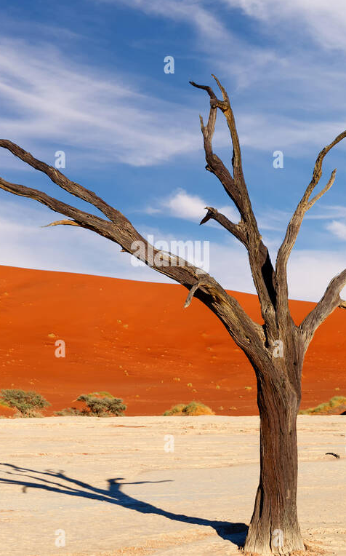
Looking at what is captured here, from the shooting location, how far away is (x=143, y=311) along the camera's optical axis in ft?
222

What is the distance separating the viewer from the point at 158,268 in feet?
28.8

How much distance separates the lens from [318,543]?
936 cm

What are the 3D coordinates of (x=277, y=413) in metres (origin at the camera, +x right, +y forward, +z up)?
(1.16, 8.98, -1.51)

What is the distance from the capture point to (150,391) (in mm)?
37459

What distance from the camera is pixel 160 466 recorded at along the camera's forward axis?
53.6 ft

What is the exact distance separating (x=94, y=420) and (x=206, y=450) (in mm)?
6157

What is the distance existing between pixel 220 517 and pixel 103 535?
6.19 ft

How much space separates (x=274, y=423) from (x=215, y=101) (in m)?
3.77

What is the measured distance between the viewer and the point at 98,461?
16694mm

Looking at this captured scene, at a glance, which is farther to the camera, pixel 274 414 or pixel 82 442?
pixel 82 442

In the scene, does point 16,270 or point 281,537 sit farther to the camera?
point 16,270

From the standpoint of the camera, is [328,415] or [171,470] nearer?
[171,470]

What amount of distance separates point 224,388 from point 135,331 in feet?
67.5

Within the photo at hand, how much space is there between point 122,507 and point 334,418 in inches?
597

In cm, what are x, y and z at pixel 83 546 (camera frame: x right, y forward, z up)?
(-102, 924, -308)

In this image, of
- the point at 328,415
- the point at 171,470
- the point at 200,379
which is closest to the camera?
the point at 171,470

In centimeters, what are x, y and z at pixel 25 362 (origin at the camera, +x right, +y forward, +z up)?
(-809, 4438, -467)

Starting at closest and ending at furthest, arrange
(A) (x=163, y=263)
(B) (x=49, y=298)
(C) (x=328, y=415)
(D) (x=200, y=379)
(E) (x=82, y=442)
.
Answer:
1. (A) (x=163, y=263)
2. (E) (x=82, y=442)
3. (C) (x=328, y=415)
4. (D) (x=200, y=379)
5. (B) (x=49, y=298)

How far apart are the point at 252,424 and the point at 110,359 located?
25607 millimetres

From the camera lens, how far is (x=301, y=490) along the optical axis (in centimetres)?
1342

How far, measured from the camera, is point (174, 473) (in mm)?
15443

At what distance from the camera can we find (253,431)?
22.5 m
